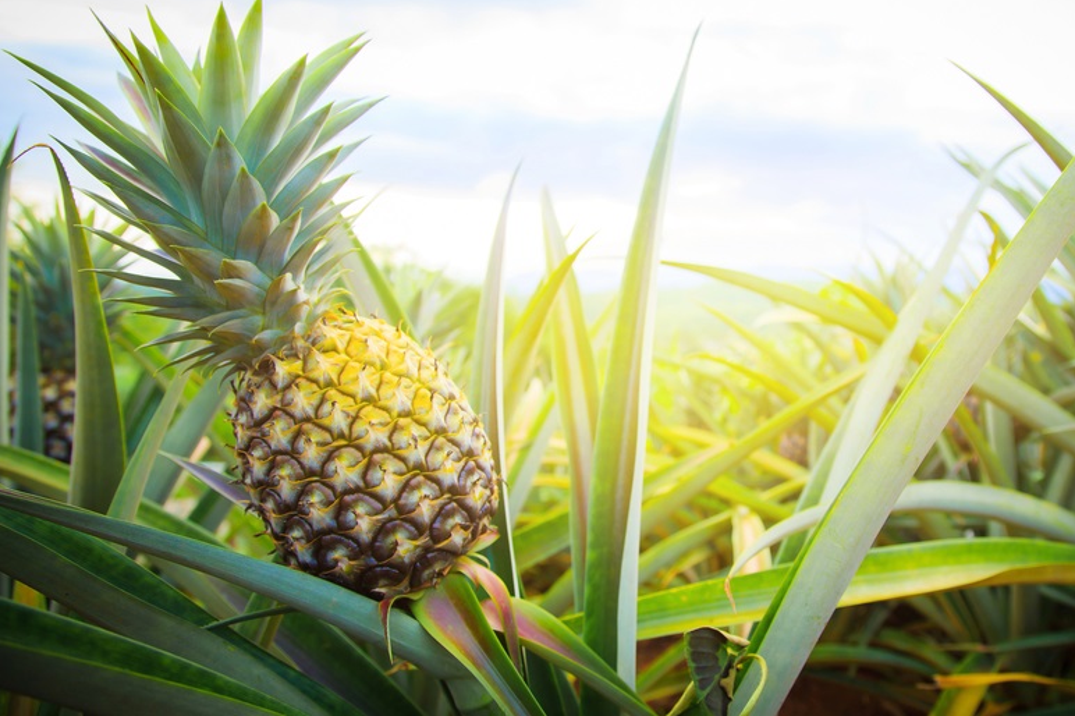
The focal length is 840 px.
Tell me the width of the pineapple crown at (222, 184) in the real world. [millimetres] Reply in plain English.
Answer: It measures about 182 millimetres.
How far away does the pineapple crown at (222, 184) sit from the point where this was shot? [millimetres] Reply in plain English.
Answer: Depth: 421 millimetres.
Longest visible extent of the pineapple at (280, 309)? [millimetres] Reply in plain English.
Answer: Looks like 316 millimetres.
i need the depth for the green leaf at (627, 431)
[millimetres] Reply in plain English.
Answer: Roughly 496 millimetres.
camera to the pineapple at (280, 309) distance pls
[millimetres] Reply in plain English.
Answer: Close to 424 millimetres.
